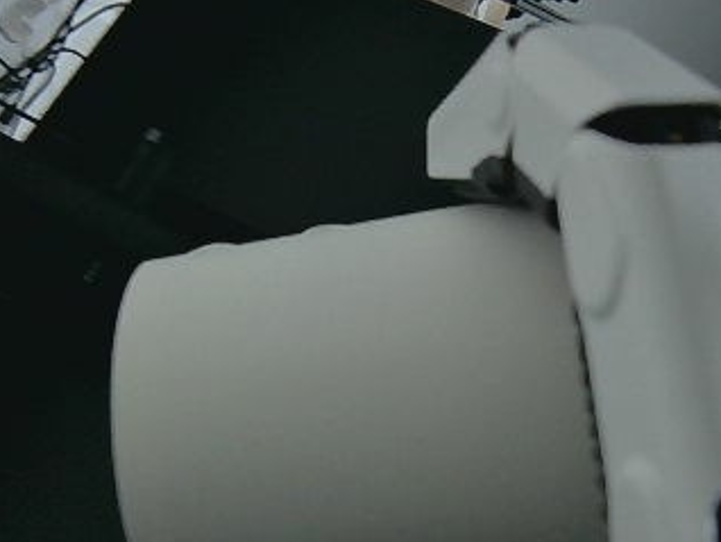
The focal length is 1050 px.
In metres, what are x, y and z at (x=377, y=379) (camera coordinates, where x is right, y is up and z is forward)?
(0.002, -0.012, 0.115)

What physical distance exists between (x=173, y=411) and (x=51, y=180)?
43.5 cm

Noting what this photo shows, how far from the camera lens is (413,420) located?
112 millimetres

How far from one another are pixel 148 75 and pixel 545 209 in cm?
57.2

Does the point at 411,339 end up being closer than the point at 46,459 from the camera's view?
Yes

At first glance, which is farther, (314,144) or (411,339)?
(314,144)

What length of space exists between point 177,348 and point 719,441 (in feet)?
0.210

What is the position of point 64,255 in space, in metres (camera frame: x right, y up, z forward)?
(-0.171, 0.009, 0.611)

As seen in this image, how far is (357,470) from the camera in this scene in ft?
0.373

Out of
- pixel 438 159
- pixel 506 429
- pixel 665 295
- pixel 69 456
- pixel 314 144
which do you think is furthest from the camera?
pixel 314 144

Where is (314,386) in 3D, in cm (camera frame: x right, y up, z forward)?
(-0.5, -1.3, 11.6)

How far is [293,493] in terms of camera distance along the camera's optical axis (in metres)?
0.116

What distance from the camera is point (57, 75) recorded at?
0.865m

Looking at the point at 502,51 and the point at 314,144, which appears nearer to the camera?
the point at 502,51

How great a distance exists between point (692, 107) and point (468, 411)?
3.8 centimetres

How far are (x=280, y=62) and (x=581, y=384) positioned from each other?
57.2 cm

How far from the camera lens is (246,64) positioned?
0.659m

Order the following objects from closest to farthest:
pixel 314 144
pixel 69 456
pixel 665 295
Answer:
1. pixel 665 295
2. pixel 69 456
3. pixel 314 144

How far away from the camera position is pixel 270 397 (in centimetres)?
11.7

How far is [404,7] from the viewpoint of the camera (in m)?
0.681

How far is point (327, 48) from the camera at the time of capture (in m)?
0.663

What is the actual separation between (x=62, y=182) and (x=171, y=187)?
10.4cm

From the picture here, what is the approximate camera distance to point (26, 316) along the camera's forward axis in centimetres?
60.0
